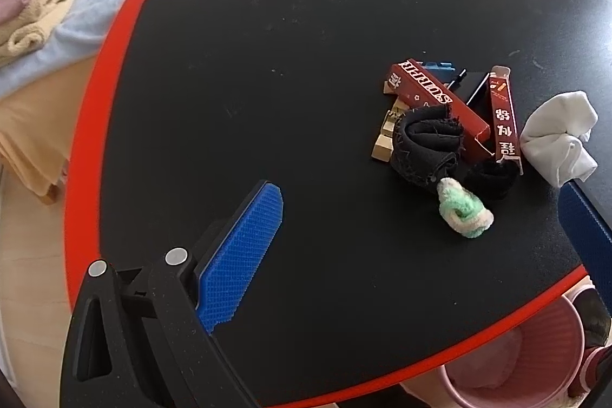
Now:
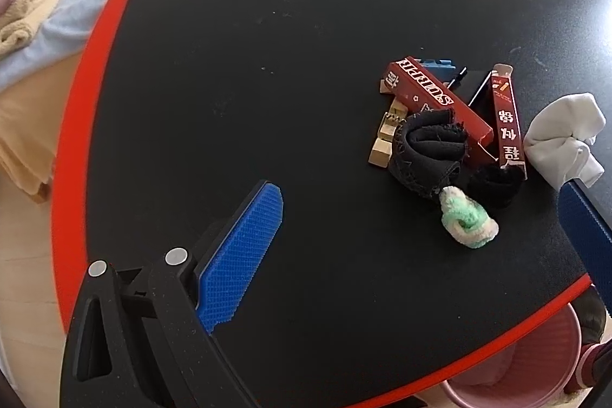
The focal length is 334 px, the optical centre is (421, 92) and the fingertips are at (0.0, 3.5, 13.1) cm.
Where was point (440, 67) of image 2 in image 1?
[440, 69]
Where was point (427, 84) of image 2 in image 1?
[428, 84]
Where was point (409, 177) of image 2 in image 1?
[409, 168]
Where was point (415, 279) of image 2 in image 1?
[412, 267]
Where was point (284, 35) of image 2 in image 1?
[292, 41]
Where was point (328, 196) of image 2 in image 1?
[332, 189]
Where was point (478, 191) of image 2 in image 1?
[474, 184]
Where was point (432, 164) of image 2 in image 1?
[429, 155]
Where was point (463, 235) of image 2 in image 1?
[459, 223]
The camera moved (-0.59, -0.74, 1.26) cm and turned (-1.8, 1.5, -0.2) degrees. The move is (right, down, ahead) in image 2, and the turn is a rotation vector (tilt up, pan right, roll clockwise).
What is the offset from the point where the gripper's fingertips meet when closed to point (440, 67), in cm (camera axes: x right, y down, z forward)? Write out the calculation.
In image 1: (440, 69)
Lens distortion: small
Without the rotation = (440, 69) rotated by (1.8, -1.5, 0.2) degrees = (431, 59)
Parallax in x = 431 - 440 = -9 px, too small to triangulate
Depth ≈ 24.0 cm
Right of the camera = (x - centre x) * depth / focal length = (440 - 421) * 24.0 / 334 = 1.4 cm
Down from the camera = (y - centre y) * depth / focal length = (67 - 92) * 24.0 / 334 = -1.8 cm
Offset = (right, down, depth) - fingertips = (1.4, -1.8, 24.0) - (0.0, 3.5, 13.1) = (1.4, -5.3, 10.9) cm
Is that point where the fingertips would close? no
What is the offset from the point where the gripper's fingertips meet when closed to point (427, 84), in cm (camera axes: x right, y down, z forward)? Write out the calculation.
In image 1: (428, 84)
Lens distortion: small
Without the rotation = (428, 84) rotated by (1.8, -1.5, 0.2) degrees = (419, 74)
Parallax in y = 74 - 84 = -10 px
Pixels from centre = 74 - 92 = -18 px
Depth = (focal length * move down - pixels from centre * move ahead) / parallax = (334 * (-0.74) - (-18) * 1.26) / (-10) = (-247.16 - (-22.68)) / (-10) = -224.48 / (-10) = 22.4 cm
Right of the camera = (x - centre x) * depth / focal length = (427 - 421) * 22.4 / 334 = 0.4 cm
Down from the camera = (y - centre y) * depth / focal length = (84 - 92) * 22.4 / 334 = -0.5 cm
Offset = (right, down, depth) - fingertips = (0.4, -0.5, 22.4) - (0.0, 3.5, 13.1) = (0.4, -4.0, 9.3) cm
Is that point where the fingertips would close? no
